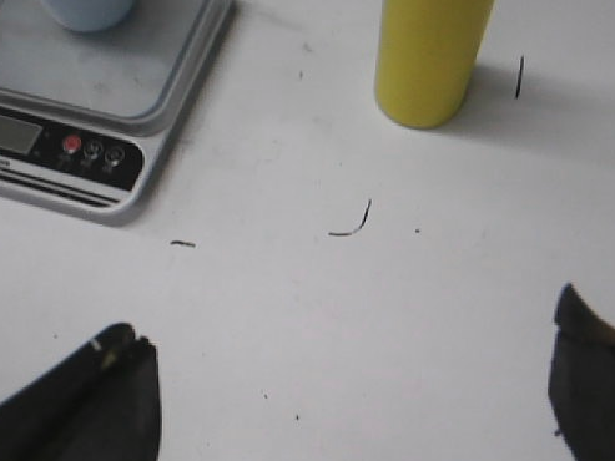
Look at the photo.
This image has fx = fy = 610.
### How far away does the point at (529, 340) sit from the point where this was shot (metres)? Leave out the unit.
0.356

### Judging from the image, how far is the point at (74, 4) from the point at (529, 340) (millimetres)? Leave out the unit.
339

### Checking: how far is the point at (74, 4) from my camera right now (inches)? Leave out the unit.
14.9

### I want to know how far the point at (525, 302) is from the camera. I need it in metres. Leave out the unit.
0.365

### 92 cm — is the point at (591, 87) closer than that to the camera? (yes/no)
yes

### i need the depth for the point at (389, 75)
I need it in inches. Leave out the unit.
14.8

